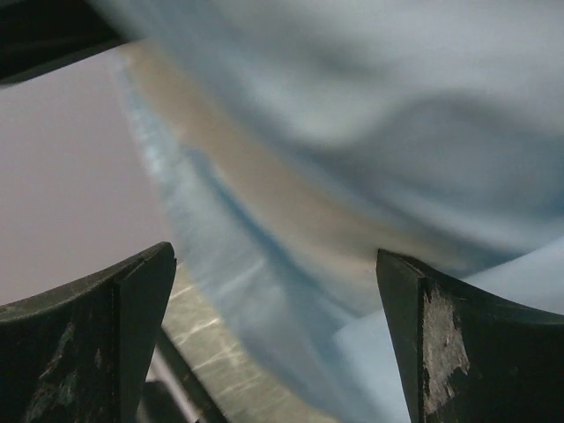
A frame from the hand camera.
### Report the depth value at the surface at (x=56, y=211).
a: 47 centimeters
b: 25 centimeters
a

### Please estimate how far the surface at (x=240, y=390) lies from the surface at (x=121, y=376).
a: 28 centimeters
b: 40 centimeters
b

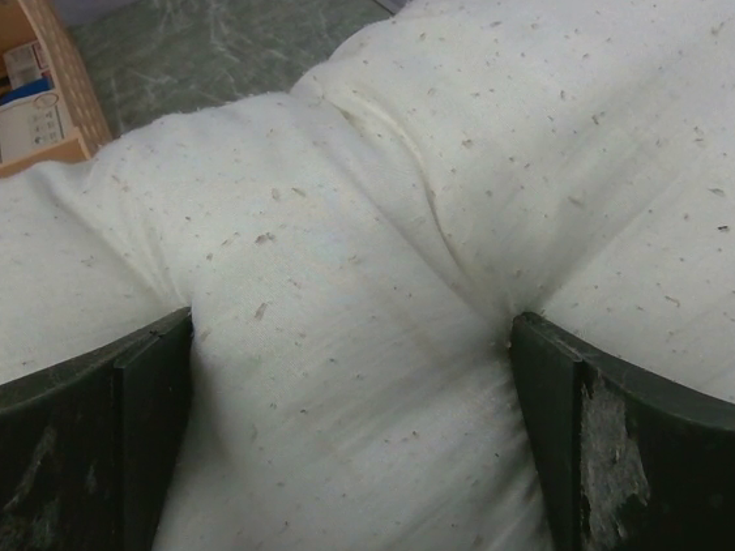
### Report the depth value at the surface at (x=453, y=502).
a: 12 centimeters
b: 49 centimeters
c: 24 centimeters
a

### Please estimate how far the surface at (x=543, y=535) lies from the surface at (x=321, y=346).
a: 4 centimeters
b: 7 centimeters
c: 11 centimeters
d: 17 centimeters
b

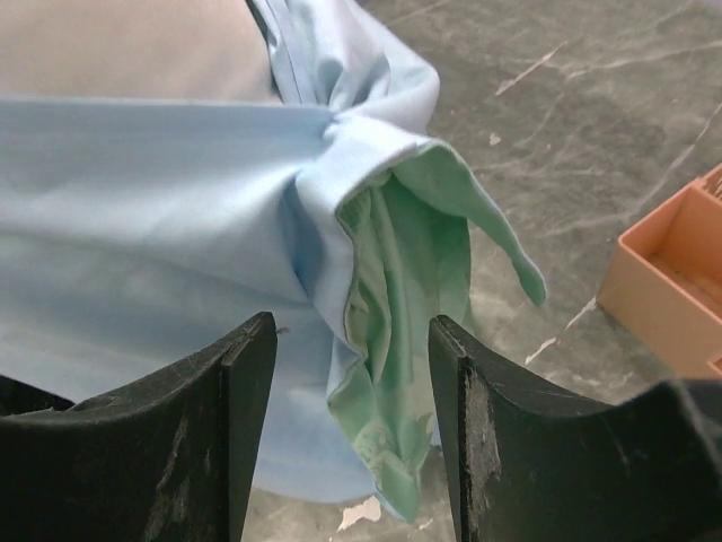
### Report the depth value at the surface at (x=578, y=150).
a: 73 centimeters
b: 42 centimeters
b

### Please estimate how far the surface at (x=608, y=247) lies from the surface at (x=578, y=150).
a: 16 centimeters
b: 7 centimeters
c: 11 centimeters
c

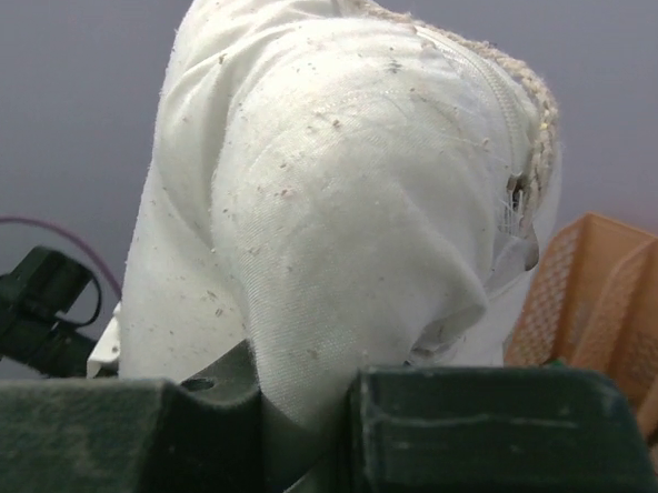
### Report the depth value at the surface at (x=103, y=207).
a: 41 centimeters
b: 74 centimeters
b

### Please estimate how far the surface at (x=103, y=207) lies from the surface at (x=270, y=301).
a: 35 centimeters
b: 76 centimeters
b

